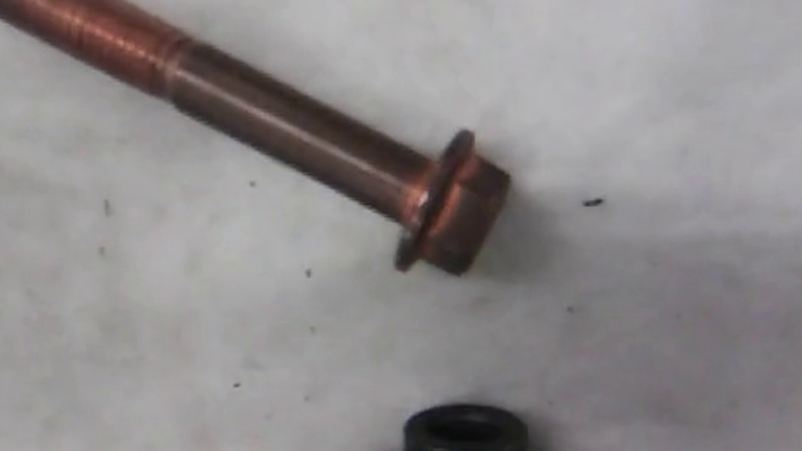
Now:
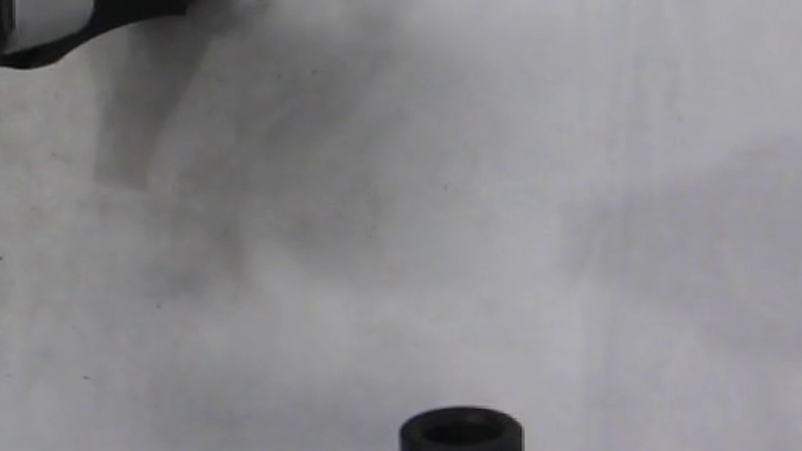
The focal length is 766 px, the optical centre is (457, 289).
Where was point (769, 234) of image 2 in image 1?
out of view
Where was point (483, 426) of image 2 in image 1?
on the gripper
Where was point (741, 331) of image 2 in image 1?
out of view
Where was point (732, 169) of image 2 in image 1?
out of view
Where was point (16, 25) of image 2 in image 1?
moved
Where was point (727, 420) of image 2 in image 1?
out of view
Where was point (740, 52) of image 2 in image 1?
out of view
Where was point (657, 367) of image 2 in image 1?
out of view
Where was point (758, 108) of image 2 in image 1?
out of view
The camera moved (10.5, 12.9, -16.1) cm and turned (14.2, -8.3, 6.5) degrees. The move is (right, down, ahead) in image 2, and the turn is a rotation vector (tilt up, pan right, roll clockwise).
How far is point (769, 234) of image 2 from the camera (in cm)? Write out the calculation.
Same point in image 1: out of view, so can't triangulate
Depth by eye: about 22.4 cm
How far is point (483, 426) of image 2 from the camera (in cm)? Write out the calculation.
Same point in image 1: it moves with the camera, so can't triangulate
Depth by eye: about 11.4 cm
